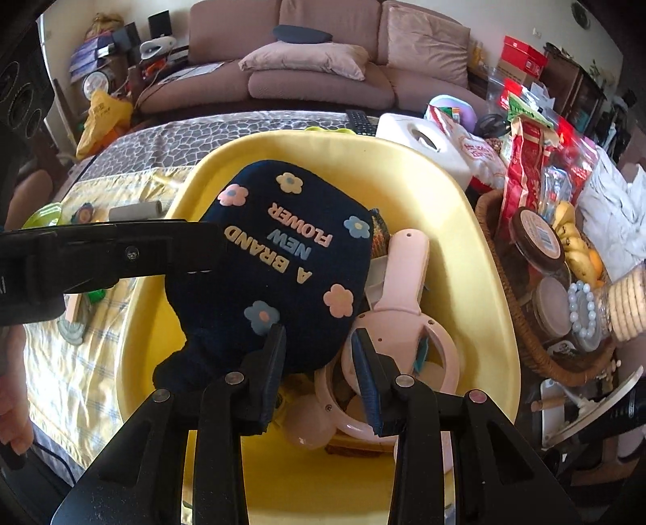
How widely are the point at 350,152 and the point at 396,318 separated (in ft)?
0.483

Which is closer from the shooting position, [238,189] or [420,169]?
[238,189]

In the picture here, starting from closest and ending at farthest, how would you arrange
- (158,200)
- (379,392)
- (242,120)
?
(379,392) < (158,200) < (242,120)

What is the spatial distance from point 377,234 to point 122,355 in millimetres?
194

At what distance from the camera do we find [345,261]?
6.39 inches

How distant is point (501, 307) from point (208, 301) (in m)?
0.162

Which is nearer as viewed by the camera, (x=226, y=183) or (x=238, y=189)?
(x=238, y=189)

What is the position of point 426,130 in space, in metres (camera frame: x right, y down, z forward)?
(0.187, -0.237, 0.349)

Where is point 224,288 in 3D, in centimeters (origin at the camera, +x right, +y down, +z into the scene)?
(-4.8, 1.0, 12.4)

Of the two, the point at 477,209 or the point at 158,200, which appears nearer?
the point at 477,209

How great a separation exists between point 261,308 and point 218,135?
0.508 metres

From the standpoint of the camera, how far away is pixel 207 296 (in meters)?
0.119

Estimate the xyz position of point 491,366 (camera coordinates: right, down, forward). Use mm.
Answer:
(100, 56, 109)

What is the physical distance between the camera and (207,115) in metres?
0.924

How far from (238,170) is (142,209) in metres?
0.240

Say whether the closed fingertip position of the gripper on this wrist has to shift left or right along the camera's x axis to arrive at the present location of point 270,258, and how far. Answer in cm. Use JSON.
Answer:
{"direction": "left", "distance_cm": 2.9}

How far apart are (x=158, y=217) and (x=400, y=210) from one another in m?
0.348

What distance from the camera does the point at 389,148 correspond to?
0.195 meters

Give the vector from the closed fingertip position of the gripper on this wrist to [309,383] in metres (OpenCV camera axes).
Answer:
(-0.006, 0.031, 0.006)

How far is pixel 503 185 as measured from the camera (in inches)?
14.29

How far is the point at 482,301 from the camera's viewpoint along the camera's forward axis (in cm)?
12.9

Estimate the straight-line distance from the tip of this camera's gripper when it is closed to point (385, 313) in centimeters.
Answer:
4.6

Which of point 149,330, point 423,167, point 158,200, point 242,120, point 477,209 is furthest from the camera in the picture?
point 242,120

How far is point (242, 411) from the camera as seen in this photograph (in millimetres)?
65

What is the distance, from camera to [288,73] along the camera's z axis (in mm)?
782

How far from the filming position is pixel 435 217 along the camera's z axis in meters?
0.193

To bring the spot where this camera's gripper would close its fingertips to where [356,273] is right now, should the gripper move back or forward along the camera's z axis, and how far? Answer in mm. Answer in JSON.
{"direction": "forward", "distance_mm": 32}
